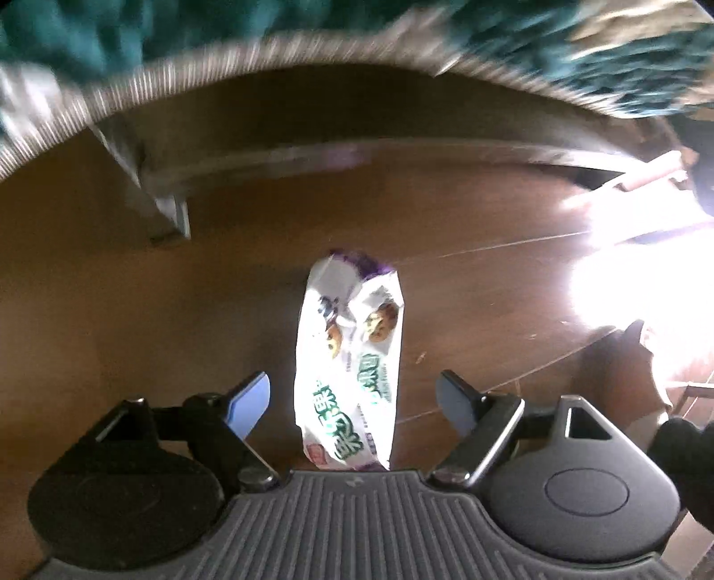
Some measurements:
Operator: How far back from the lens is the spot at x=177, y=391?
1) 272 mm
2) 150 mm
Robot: 1
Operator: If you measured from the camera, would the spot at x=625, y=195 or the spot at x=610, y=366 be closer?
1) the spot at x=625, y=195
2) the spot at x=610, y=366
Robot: 2
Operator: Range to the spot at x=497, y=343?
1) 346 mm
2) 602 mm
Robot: 1
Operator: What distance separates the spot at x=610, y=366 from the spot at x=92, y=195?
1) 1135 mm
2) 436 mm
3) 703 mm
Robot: 3
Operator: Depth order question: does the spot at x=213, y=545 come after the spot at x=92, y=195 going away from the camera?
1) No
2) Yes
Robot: 1
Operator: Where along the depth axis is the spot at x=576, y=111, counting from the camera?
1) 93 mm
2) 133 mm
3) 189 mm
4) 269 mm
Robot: 4
